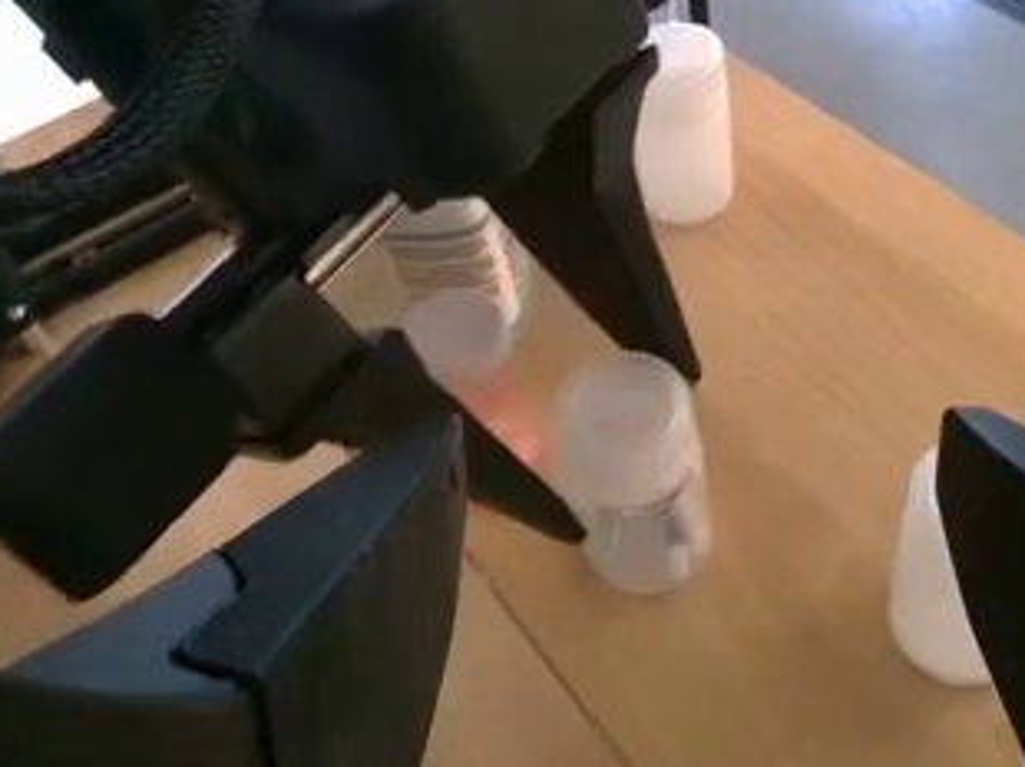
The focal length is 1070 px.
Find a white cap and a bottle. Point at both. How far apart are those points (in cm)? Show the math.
White cap: pixel (629, 447), depth ~ 23.6 cm
Bottle: pixel (451, 246), depth ~ 29.0 cm
Difference across the image ~ 6.6 cm
Depth difference = 29.0 - 23.6 = 5.4 cm
Total distance = sqrt(difference across the image**2 + depth difference**2) = sqrt(6.6**2 + 5.4**2) = 8.5 cm
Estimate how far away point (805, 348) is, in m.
0.32
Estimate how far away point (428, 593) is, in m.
0.09
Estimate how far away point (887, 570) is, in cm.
26.9
